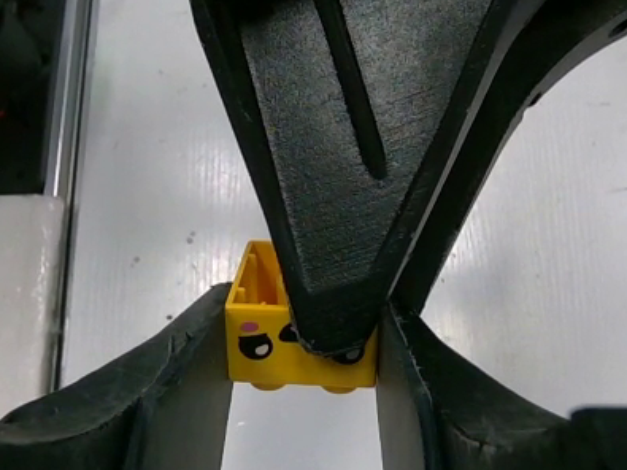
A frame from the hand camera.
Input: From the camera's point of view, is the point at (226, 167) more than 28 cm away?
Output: yes
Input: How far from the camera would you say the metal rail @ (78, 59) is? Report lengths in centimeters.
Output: 48.2 cm
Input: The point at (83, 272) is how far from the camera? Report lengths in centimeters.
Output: 43.7 cm
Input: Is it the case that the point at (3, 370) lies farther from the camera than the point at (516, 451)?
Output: yes
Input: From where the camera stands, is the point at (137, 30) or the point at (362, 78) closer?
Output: the point at (362, 78)
